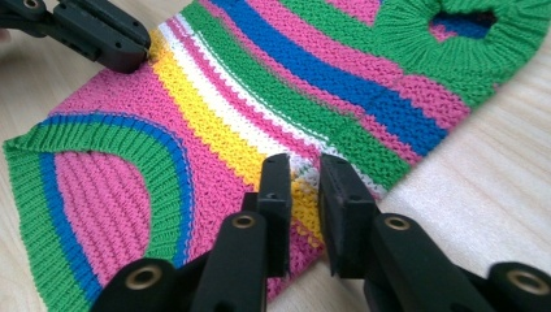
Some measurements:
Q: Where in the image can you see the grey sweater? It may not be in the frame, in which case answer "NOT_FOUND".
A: NOT_FOUND
Q: For this image, determine the depth of the sweater at (260, 98). It may not be in the frame, in which case answer "NOT_FOUND".
A: 137 millimetres.
